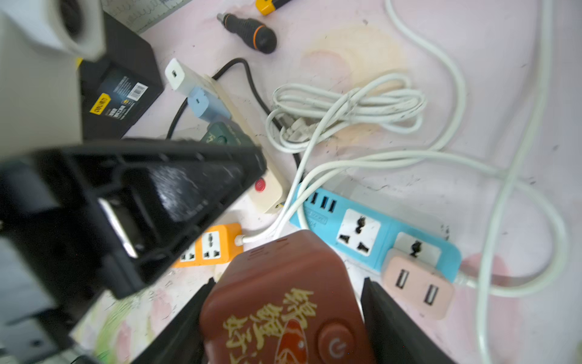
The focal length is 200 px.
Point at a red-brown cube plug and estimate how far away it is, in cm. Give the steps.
Location: (283, 301)
Endpoints: (207, 296), (355, 296)
Apparent size = 355 - 207 = 148 px
Physical size ≈ 5.2 cm
Distance = focal length · physical size / apparent size = 200 · 5.2 / 148 = 7.0 cm
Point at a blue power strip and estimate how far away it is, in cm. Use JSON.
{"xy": [389, 234], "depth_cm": 19.0}
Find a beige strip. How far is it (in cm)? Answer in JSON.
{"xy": [267, 192], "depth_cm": 25.8}
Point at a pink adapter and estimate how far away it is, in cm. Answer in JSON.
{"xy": [419, 283], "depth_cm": 13.9}
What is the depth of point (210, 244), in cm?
29.0
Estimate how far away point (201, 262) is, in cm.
29.2
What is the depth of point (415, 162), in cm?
21.0
